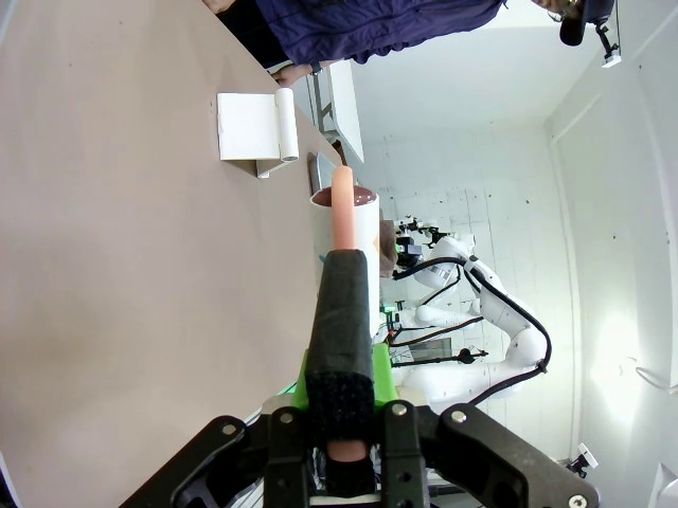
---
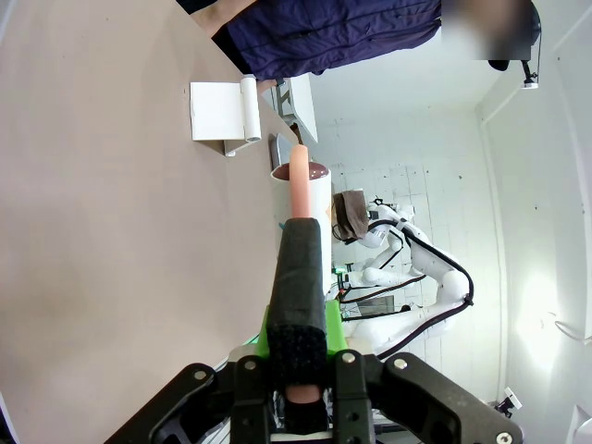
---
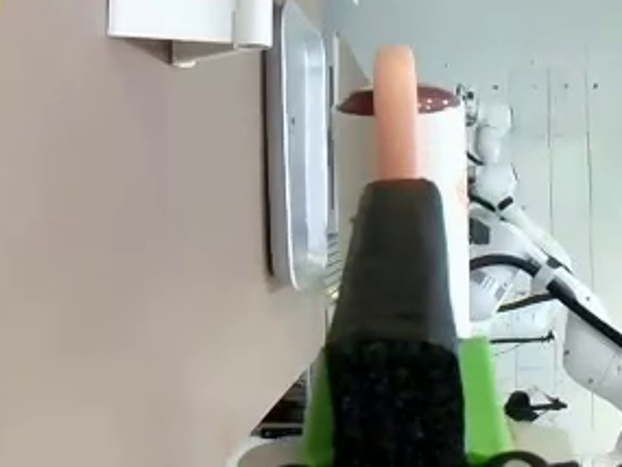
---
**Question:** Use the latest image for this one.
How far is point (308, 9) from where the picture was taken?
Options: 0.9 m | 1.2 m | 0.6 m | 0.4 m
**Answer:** 1.2 m

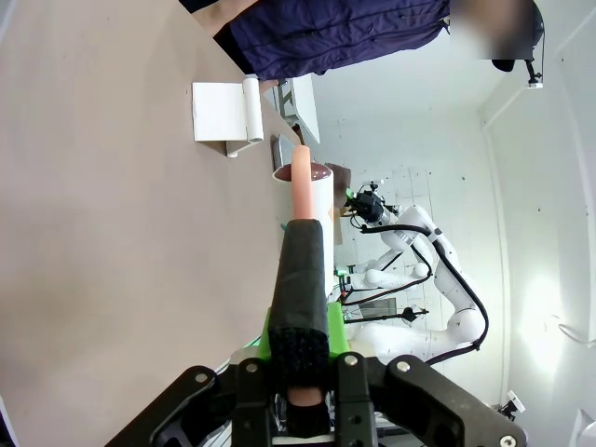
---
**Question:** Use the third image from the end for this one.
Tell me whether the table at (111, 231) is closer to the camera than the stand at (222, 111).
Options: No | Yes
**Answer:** Yes

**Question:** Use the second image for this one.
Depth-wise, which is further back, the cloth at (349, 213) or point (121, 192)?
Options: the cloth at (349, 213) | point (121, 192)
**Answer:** the cloth at (349, 213)

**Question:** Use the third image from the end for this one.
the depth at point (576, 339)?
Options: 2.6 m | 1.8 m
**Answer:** 1.8 m

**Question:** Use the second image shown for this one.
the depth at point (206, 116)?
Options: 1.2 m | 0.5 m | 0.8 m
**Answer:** 0.5 m

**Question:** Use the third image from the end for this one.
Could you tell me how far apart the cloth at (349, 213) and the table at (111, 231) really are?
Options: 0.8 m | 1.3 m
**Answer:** 0.8 m

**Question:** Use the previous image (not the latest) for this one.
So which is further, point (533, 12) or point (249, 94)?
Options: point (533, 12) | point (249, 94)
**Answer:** point (533, 12)

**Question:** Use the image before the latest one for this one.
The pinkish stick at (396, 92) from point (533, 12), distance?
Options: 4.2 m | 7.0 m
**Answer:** 4.2 m

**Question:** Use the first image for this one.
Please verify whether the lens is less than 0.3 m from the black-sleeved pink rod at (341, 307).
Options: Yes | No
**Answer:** Yes

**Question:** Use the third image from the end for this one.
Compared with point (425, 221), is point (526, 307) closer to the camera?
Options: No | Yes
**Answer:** Yes

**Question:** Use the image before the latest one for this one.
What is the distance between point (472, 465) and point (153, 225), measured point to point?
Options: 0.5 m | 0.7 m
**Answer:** 0.5 m

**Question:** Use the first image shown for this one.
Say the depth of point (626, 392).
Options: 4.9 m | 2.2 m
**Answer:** 2.2 m

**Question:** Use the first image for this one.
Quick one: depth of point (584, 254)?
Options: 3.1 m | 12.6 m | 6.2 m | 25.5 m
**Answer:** 3.1 m

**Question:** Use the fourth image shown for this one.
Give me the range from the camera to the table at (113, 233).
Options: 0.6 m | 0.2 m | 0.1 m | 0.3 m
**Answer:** 0.3 m

